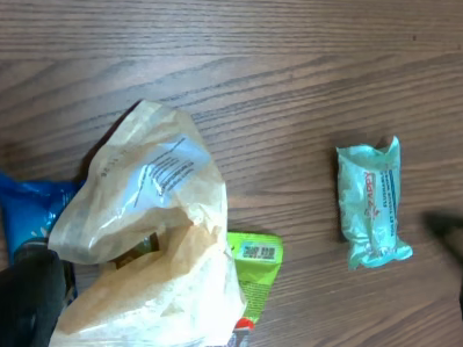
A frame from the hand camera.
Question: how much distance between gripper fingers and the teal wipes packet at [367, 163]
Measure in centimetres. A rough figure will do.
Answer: roughly 28 cm

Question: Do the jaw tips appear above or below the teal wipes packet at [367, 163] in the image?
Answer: below

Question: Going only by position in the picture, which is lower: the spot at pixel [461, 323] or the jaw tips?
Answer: the spot at pixel [461, 323]

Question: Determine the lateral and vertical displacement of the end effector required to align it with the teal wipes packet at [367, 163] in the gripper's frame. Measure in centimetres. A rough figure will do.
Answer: right by 10 cm / down by 10 cm

